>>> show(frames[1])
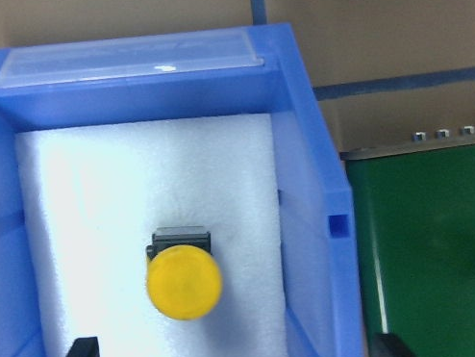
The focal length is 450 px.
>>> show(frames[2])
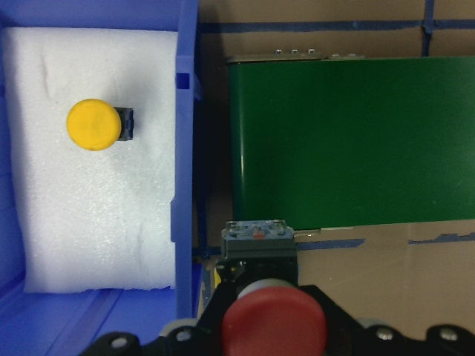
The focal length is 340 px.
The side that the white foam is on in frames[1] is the left.
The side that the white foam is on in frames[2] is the left.
